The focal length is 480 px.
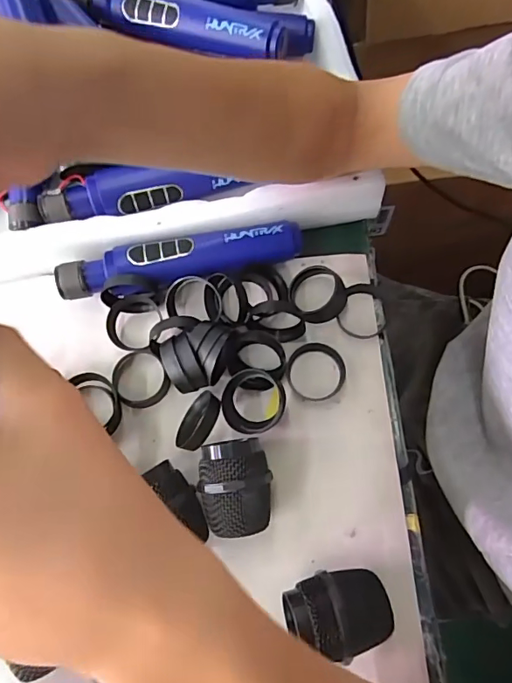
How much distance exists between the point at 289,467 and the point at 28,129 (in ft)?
0.872

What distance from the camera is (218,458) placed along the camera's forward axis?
1.006 ft

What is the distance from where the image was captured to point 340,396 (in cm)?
36.3

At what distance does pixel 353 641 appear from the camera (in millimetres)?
284

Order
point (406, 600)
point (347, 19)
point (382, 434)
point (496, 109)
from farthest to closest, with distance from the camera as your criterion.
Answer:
1. point (347, 19)
2. point (382, 434)
3. point (406, 600)
4. point (496, 109)

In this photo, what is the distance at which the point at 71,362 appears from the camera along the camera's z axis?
0.383 metres

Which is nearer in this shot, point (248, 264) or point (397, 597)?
point (397, 597)

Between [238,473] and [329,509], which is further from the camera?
[329,509]

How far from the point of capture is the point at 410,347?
0.539 meters

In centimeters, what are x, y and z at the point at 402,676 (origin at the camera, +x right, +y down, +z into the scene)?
(9.1, 20.8, 30.1)

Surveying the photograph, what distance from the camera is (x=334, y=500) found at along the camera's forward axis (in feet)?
1.114

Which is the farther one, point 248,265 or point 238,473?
point 248,265

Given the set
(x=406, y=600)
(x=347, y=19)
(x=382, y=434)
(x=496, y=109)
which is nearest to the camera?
(x=496, y=109)

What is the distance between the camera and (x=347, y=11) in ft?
2.276

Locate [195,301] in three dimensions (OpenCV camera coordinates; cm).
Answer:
(-4.9, -3.2, 38.9)

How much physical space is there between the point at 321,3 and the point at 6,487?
1.594 ft

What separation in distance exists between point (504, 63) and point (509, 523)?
28.6cm

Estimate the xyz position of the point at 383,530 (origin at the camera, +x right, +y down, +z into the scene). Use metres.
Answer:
(0.087, 0.129, 0.330)

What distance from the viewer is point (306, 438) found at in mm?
355

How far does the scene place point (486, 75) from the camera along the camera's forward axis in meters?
0.275

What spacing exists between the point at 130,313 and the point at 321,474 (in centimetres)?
19.5

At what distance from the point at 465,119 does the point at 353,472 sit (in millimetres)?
238

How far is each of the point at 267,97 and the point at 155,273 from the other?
15.8 centimetres
